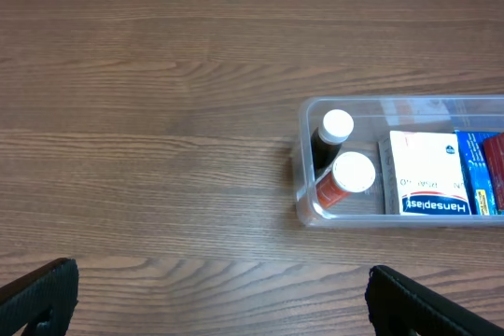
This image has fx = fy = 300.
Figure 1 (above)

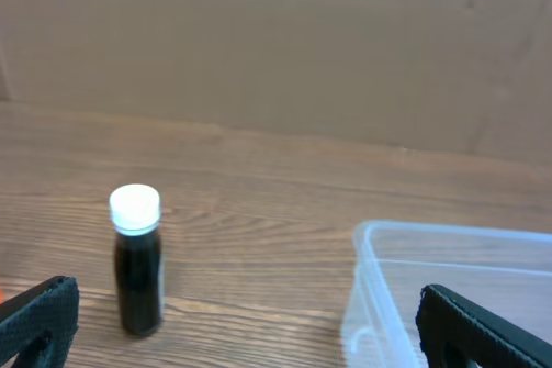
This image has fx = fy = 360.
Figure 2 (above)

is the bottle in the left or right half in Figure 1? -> Right.
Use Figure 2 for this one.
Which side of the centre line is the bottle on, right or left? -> Left.
